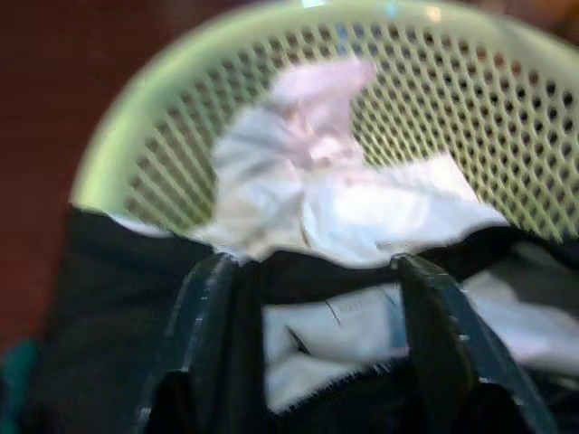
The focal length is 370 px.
3D distance between point 388,134 and point 317,203 (metres) ... 0.103
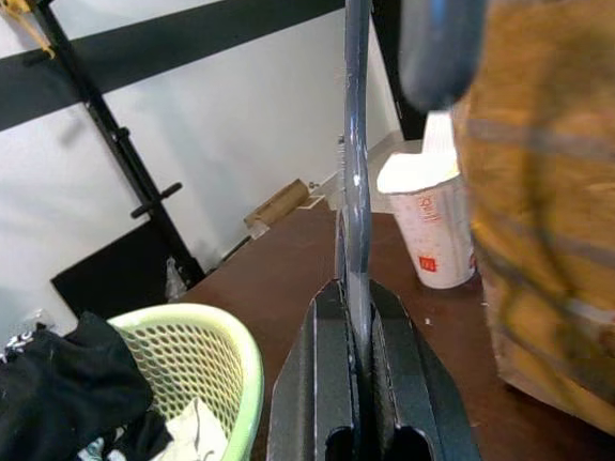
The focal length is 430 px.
3D distance between point 88,409 and point 570,229 (metres) ... 0.371
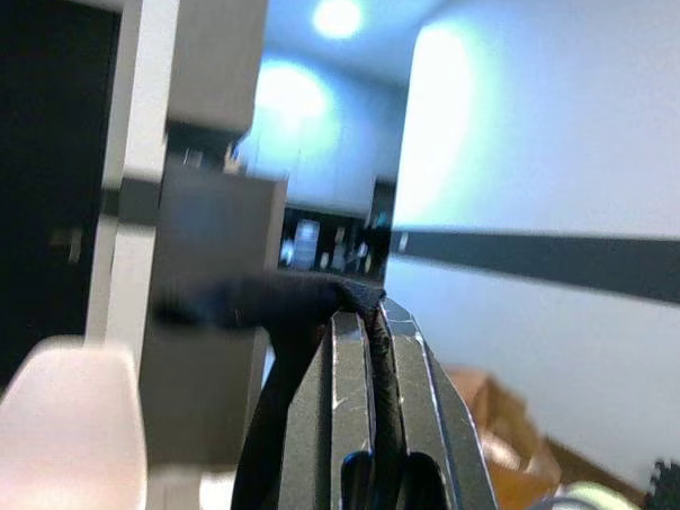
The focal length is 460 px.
3D distance between point 396,439 and point 385,322 (metres) ... 0.025
